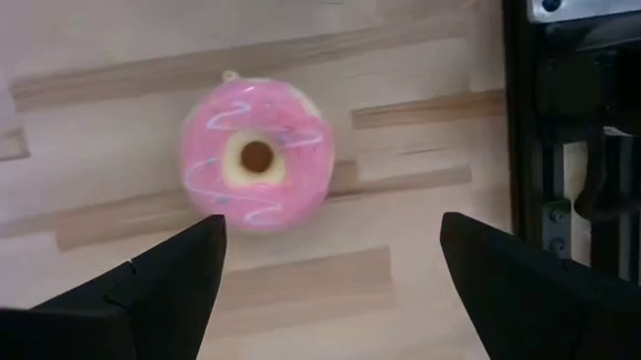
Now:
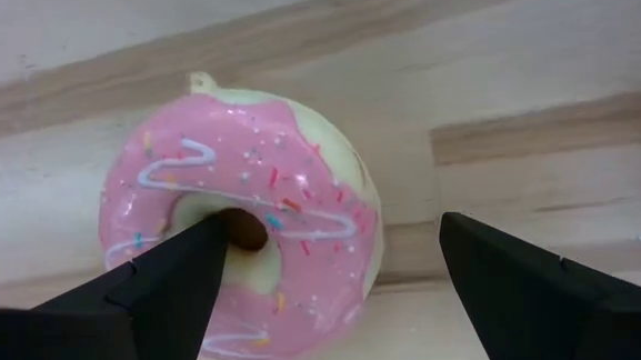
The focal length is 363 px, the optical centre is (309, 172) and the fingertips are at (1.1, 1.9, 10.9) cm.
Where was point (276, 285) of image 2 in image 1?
[283, 175]
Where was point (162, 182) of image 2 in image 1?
[221, 126]
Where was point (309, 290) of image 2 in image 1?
[301, 174]
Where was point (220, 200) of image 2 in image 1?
[251, 134]
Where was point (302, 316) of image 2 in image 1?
[299, 190]
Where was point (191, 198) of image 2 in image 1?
[236, 134]
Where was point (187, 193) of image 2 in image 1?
[234, 131]
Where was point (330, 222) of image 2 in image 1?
[309, 135]
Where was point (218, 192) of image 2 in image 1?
[252, 127]
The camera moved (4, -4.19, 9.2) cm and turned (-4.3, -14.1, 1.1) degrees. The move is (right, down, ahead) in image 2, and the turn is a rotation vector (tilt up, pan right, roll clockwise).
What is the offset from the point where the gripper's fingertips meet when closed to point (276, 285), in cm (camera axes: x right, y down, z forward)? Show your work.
Same point in image 1: (283, 175)
Lens distortion: small
Without the rotation = (283, 175) rotated by (4.3, 14.1, -1.1) degrees = (373, 147)
Parallax in y = 147 - 285 = -138 px
Pixels from centre = 147 - 172 = -25 px
Depth = (focal length * move down - pixels from centre * move ahead) / parallax = (363 * (-4.19) - (-25) * 9.2) / (-138) = (-1520.97 - (-230)) / (-138) = -1290.97 / (-138) = 9.4 cm
Right of the camera = (x - centre x) * depth / focal length = (276 - 309) * 9.4 / 363 = -0.9 cm
Down from the camera = (y - centre y) * depth / focal length = (285 - 172) * 9.4 / 363 = 2.9 cm
Offset = (right, down, depth) - fingertips = (-0.9, 2.9, 9.4) - (1.1, 1.9, 10.9) = (-2.0, 1.0, -1.5) cm
If I closed now, would that point be between the fingertips? yes
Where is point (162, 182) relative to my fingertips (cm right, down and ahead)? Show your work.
Same point in image 1: (221, 126)
Lens distortion: small
Without the rotation = (221, 126) rotated by (4.3, 14.1, -1.1) degrees = (310, 100)
Parallax in x = 310 - 162 = 148 px
Pixels from centre = 310 - 309 = 1 px
Depth = (focal length * move right - pixels from centre * move ahead) / parallax = (363 * 4 - 1 * 9.2) / 148 = (1452 - 9.2) / 148 = 1442.8 / 148 = 9.7 cm
Right of the camera = (x - centre x) * depth / focal length = (162 - 309) * 9.7 / 363 = -3.9 cm
Down from the camera = (y - centre y) * depth / focal length = (182 - 172) * 9.7 / 363 = 0.3 cm
Offset = (right, down, depth) - fingertips = (-3.9, 0.3, 9.7) - (1.1, 1.9, 10.9) = (-5.0, -1.6, -1.2) cm
If I closed now, would that point be between the fingertips? no
